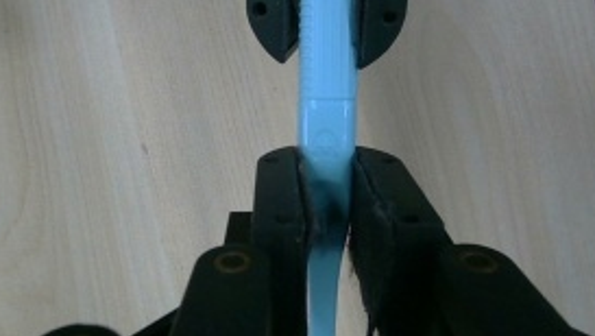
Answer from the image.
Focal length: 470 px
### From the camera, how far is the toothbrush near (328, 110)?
8.4 cm

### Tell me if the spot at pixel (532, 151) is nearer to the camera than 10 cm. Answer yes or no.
No

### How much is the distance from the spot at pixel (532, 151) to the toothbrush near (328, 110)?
13.3 cm

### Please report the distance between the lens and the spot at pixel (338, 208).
9.0 cm

